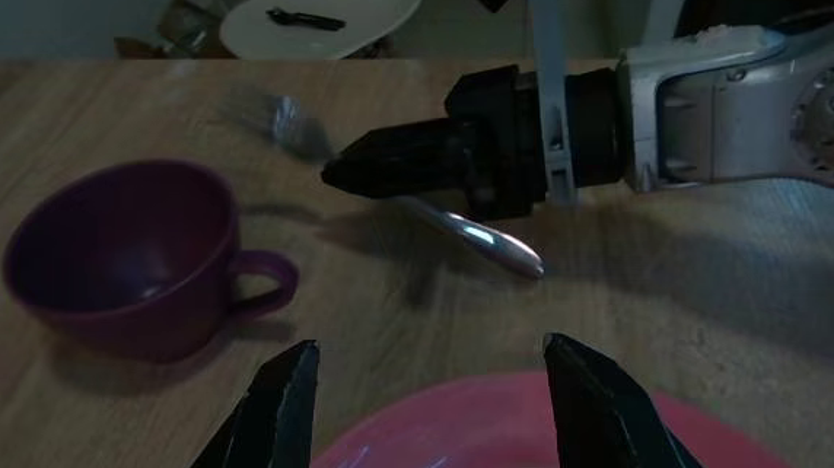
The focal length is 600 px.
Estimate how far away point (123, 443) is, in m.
0.27
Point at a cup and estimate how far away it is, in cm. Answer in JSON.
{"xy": [129, 260], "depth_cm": 31.4}
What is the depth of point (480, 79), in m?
0.27
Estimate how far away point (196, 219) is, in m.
0.31
